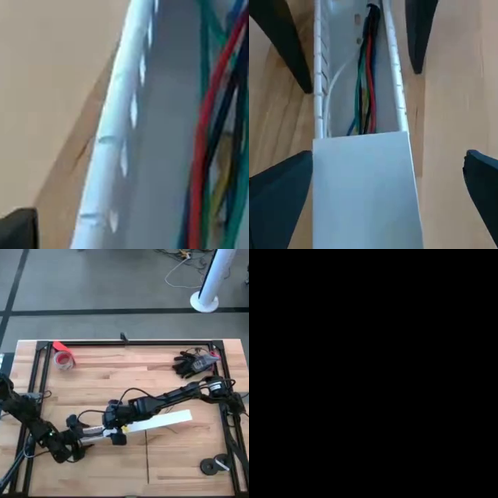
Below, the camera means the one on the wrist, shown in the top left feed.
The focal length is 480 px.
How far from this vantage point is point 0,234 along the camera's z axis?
3.56 inches

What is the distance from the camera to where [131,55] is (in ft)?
0.370

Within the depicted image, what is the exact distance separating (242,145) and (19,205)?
72mm

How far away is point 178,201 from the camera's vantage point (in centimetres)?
13.9

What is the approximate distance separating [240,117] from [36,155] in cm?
6.8

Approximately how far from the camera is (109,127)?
103mm

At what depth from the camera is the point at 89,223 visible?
9.2cm

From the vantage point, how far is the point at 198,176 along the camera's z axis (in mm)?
134

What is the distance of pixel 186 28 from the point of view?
0.546 feet

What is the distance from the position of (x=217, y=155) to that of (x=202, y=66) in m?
0.032

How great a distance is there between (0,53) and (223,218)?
106 mm

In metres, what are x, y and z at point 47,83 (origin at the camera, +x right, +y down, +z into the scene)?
(-0.027, -0.015, 0.177)

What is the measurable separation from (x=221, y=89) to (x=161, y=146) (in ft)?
0.090

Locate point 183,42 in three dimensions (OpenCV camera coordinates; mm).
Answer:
(21, -28, 164)

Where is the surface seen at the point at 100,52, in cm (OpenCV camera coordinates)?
(-0.8, -2.7, 18.1)

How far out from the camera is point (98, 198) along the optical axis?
9.5 centimetres

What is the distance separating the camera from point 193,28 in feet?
0.545
